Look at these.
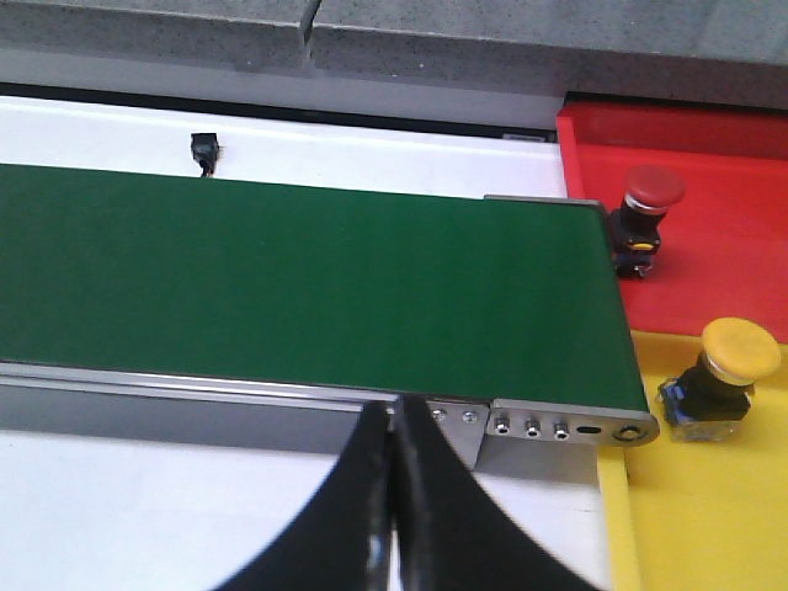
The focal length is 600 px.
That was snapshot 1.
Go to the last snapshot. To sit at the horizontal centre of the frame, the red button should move left.
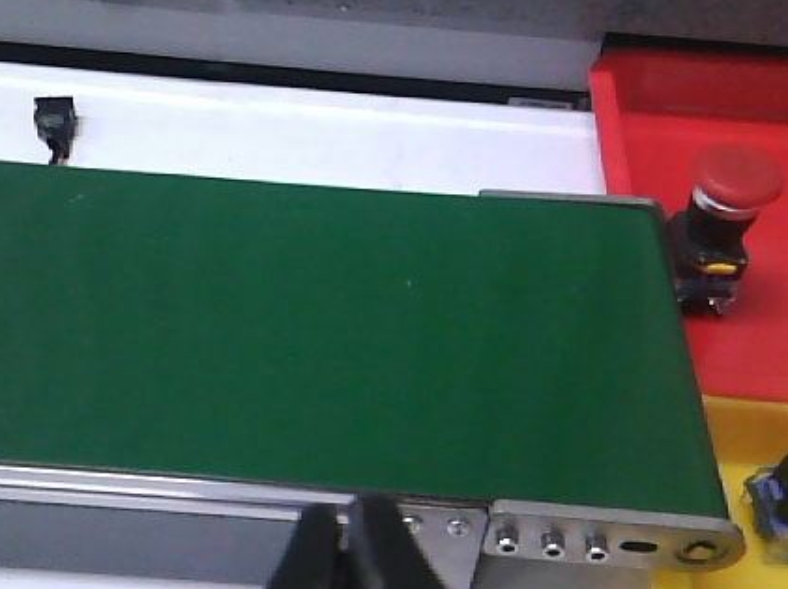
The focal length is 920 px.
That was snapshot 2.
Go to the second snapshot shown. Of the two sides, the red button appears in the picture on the right.
